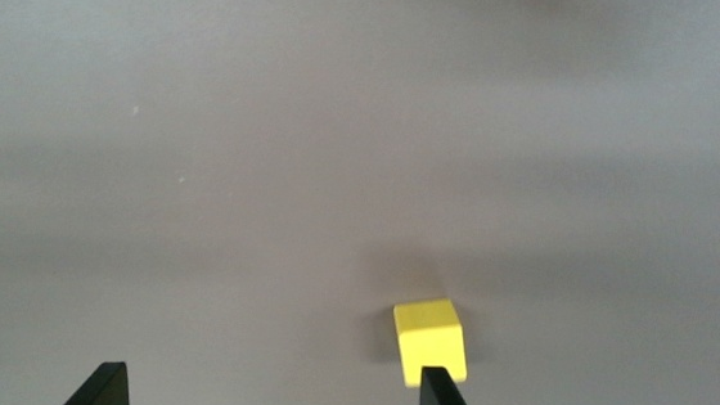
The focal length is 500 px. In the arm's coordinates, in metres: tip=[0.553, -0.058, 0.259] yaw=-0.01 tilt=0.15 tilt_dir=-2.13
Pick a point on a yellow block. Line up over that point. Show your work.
Yellow block: pixel (427, 336)
Spot straight below the gripper: (319, 194)
Gap right in the picture ~ 0.087 m
Gap up in the picture ~ -0.103 m
Picture right, in the arm's axes = (cos(yaw), sin(yaw)) = (cos(-0.01), sin(-0.01)) = (1.000, -0.010)
Picture up, in the arm's axes = (-sin(yaw), cos(yaw)) = (0.010, 1.000)
Move = gap right * picture right + gap up * picture up = 0.087 * (1.000, -0.010) + (-0.103) * (0.010, 1.000) = (0.086, -0.104) m
New position = tip + move = (0.553, -0.058) + (0.086, -0.104) = (0.639, -0.162) m
Length of the move = sqrt(0.086**2 + (-0.104)**2) = 0.135 m
Lined up to begin with (within 0.02 m)? 0.135 >= 0.02, so no
